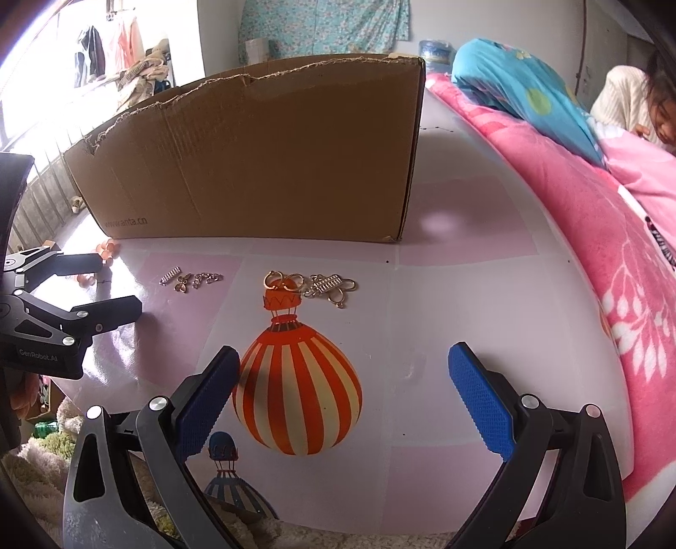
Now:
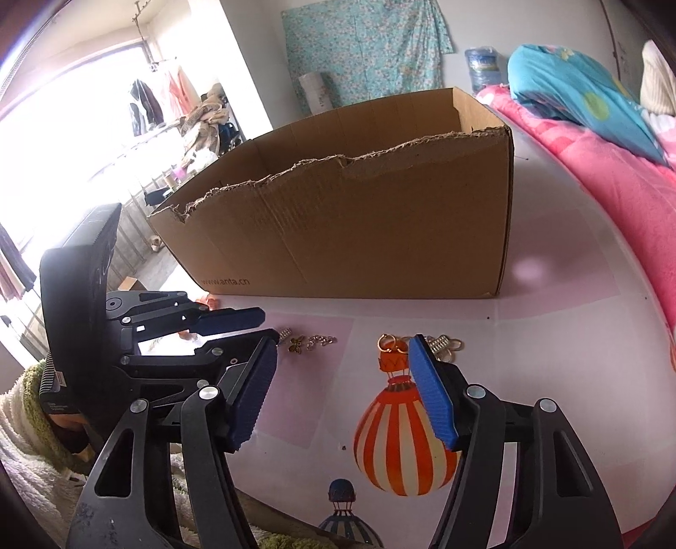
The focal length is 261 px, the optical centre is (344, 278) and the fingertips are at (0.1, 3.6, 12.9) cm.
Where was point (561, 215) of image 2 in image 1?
[481, 180]
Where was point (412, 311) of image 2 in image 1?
[306, 250]
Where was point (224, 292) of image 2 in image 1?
[124, 235]
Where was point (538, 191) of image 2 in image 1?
[457, 158]
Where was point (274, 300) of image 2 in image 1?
[169, 241]
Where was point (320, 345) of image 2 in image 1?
[206, 283]
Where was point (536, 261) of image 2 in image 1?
[448, 216]
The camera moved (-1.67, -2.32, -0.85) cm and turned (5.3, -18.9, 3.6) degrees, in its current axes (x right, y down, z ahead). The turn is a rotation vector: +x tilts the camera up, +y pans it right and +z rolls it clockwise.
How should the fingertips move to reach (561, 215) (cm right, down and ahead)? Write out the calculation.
Same point in image 1: (481, 180)
Lens distortion: significant, but it mostly cancels in the depth
With the camera's turn undone = (481, 180) rotated by (-5.3, 18.9, -3.6) degrees = (603, 171)
Parallax in y = 171 - 215 = -44 px
Pixels from centre = 171 - 278 = -107 px
Depth = (focal length * move down - pixels from centre * move ahead) / parallax = (261 * (-2.32) - (-107) * (-0.85)) / (-44) = (-605.52 - 90.95) / (-44) = -696.47 / (-44) = 15.8 cm
Right of the camera: about 18.2 cm
Down from the camera: about -5.2 cm
Offset = (right, down, depth) - fingertips = (18.2, -5.2, 15.8) - (0.1, 3.6, 12.9) = (18.1, -8.8, 2.9) cm
Between the fingers? no
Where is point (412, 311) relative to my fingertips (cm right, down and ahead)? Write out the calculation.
Same point in image 1: (306, 250)
Lens distortion: small
With the camera's turn undone = (306, 250) rotated by (-5.3, 18.9, -3.6) degrees = (392, 274)
Parallax in y = 274 - 311 = -37 px
Pixels from centre = 274 - 278 = -4 px
Depth = (focal length * move down - pixels from centre * move ahead) / parallax = (261 * (-2.32) - (-4) * (-0.85)) / (-37) = (-605.52 - 3.4) / (-37) = -608.92 / (-37) = 16.5 cm
Right of the camera: about 4.4 cm
Down from the camera: about 2.2 cm
Offset = (right, down, depth) - fingertips = (4.4, 2.2, 16.5) - (0.1, 3.6, 12.9) = (4.3, -1.4, 3.6) cm
Between the fingers? no
